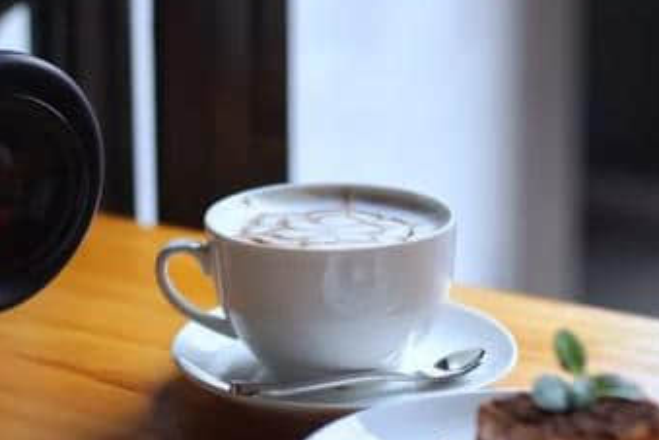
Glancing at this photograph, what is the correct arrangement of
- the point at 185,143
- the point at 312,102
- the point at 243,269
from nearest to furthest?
1. the point at 243,269
2. the point at 185,143
3. the point at 312,102

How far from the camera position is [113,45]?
3.69 feet

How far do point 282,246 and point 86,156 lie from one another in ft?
0.33

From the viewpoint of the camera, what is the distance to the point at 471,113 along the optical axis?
234cm

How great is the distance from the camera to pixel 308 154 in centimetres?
199

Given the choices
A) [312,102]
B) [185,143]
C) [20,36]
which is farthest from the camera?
[312,102]

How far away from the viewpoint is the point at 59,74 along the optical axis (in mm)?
699

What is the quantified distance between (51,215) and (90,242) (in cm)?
25

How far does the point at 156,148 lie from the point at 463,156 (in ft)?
4.14

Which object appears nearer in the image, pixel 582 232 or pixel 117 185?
pixel 117 185

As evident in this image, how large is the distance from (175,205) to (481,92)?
1.29 meters

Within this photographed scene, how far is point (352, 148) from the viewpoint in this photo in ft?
6.81

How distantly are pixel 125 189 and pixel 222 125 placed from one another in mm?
99

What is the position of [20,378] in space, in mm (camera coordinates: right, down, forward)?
(-147, 75, 770)

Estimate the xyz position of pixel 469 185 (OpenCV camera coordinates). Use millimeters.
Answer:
(205, -50, 2365)

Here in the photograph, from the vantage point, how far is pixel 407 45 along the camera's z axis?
2155 millimetres

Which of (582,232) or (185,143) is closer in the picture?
(185,143)

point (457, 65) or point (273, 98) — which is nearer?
point (273, 98)

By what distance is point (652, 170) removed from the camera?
9.84 feet

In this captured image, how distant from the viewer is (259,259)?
0.68m

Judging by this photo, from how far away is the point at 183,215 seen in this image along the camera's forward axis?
3.67 ft

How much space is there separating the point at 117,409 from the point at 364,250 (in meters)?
0.15

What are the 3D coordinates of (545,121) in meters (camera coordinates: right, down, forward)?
(0.35, -0.16, 2.58)
